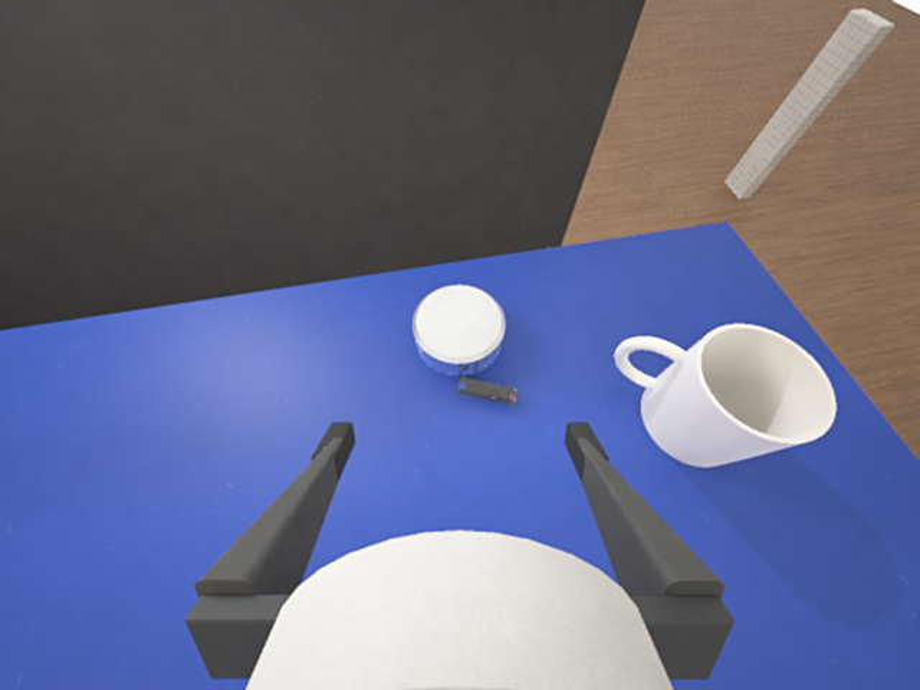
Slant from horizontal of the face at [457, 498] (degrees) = 0
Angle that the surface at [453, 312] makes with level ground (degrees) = 0
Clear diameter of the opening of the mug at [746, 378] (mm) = 80
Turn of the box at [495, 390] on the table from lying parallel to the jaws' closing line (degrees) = 13
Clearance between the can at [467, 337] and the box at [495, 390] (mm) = 4
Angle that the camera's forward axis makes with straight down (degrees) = 29
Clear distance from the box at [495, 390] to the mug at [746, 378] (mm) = 86
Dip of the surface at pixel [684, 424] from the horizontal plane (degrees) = 89
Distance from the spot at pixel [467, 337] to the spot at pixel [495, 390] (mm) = 52
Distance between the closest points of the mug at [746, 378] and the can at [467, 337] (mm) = 95
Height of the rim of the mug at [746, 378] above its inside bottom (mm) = 84
